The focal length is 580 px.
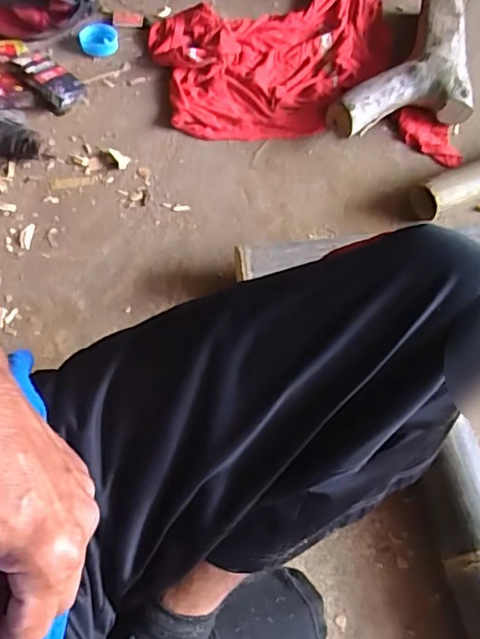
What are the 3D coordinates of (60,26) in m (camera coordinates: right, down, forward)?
(-0.265, -0.433, 0.841)

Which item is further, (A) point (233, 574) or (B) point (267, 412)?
(A) point (233, 574)

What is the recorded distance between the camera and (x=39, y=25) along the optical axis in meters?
0.826

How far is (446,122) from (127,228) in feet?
1.530

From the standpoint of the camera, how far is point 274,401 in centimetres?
33.6

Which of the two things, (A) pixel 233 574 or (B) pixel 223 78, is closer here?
(A) pixel 233 574

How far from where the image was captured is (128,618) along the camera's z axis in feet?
1.382

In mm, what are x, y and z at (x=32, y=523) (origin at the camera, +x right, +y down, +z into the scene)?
(-94, 93, 261)

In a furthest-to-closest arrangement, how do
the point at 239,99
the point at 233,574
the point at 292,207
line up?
the point at 239,99
the point at 292,207
the point at 233,574

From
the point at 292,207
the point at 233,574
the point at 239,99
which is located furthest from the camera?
the point at 239,99

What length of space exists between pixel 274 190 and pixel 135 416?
1.660 feet

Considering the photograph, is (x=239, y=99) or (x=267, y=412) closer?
(x=267, y=412)

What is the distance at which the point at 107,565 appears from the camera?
0.373 m

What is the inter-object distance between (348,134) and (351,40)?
19.4cm

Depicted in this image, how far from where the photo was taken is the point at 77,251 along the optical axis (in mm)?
724

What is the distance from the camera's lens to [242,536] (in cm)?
38.4

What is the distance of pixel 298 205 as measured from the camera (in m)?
0.756

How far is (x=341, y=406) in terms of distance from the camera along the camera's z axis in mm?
334

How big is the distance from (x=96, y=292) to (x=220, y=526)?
40.4 cm

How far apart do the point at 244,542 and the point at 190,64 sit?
2.278ft

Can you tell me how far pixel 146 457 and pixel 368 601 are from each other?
0.349 m

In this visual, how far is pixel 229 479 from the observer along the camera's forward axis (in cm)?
35.1

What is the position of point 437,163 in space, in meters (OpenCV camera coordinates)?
(0.272, -0.215, 0.799)
